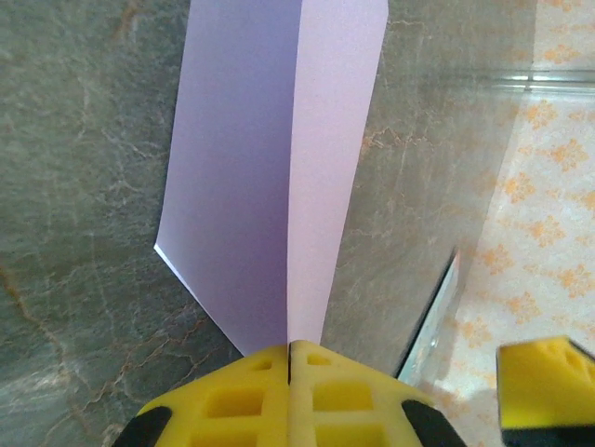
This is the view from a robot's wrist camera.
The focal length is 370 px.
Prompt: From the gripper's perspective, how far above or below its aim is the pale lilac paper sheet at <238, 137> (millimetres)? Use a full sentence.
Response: The up/down offset of the pale lilac paper sheet at <238, 137> from the tool axis, in the tool frame, is 50 millimeters up.

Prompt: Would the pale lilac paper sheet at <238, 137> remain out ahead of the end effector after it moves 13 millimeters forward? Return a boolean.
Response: true

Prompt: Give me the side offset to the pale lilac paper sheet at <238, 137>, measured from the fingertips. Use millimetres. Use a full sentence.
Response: To line the gripper up with the pale lilac paper sheet at <238, 137>, it needs to move 17 millimeters left.

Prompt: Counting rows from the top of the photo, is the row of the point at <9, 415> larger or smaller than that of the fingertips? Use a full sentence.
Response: The row number is larger for the point at <9, 415>.

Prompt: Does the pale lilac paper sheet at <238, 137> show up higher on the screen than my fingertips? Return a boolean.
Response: True.

